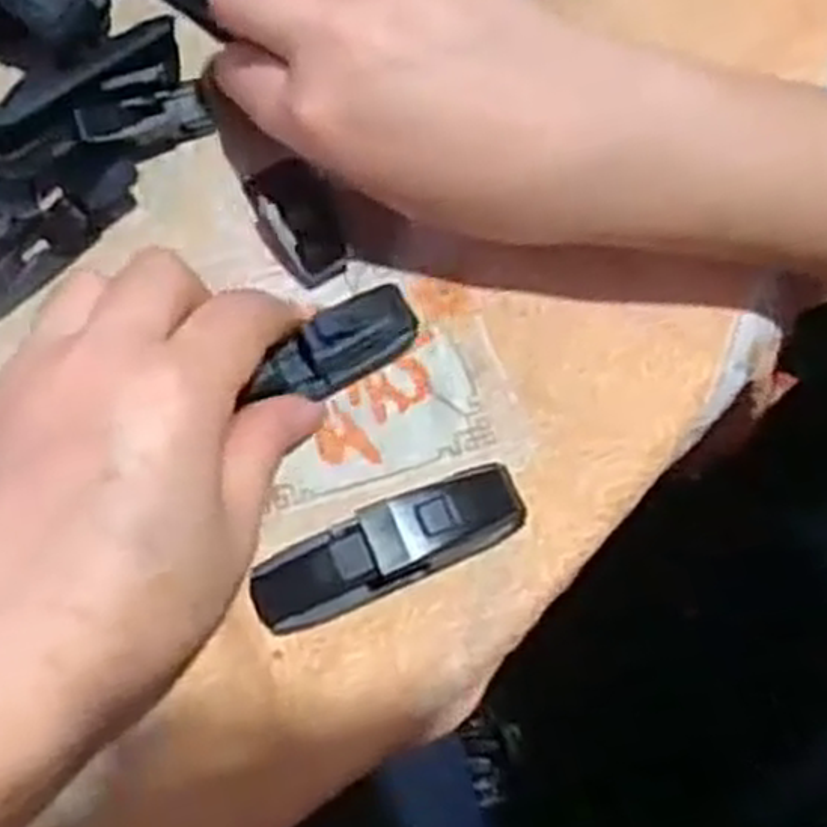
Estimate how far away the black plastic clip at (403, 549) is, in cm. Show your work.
Edges: (254, 606), (517, 488)
Real size ≈ 7.6 cm
Size in the image = √((517 − 254)² + (606 − 488)²) = 288 px
Focal length ≈ 1120 px
Distance from the camera = focal length × real size / size in the image = 1120 × 7.6 / 288 = 29.6 cm
